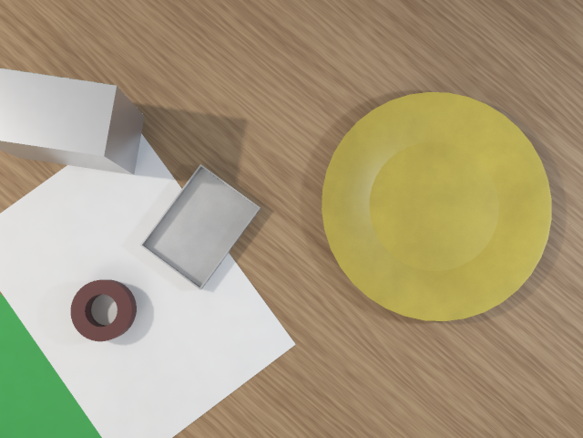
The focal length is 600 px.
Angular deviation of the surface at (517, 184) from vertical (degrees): 78 degrees
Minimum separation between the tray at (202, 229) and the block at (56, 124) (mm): 52 millimetres
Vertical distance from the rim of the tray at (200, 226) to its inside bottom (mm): 10 millimetres
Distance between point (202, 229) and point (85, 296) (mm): 132 millimetres
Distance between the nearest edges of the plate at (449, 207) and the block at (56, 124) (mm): 195 millimetres
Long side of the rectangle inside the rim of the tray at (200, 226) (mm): 99 millimetres
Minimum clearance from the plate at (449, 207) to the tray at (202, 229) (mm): 62 millimetres
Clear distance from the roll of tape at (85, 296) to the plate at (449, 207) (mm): 205 millimetres
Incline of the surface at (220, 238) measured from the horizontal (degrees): 0 degrees
